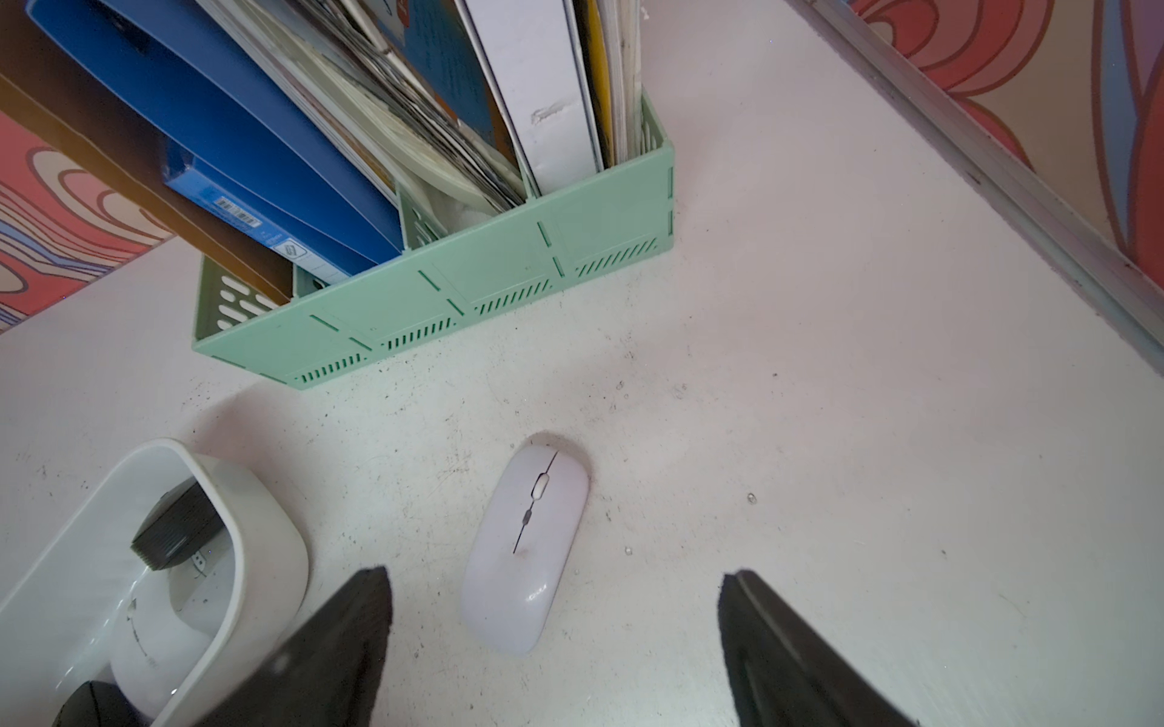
In the real world, how wide is the white mouse at pixel [523, 541] (centimeters)? Tell me briefly.
Answer:
About 6 centimeters.
How far is the white mouse at pixel [523, 541] from me, looking through this camera (centimeters)? Answer in a sentence.
Answer:
That's 24 centimeters.
How far do you reckon the white mouse at pixel [523, 541] is from the mint-green file organizer at pixel [592, 228] (centimeters)? Answer in a sentence.
Answer:
I'd say 19 centimeters.
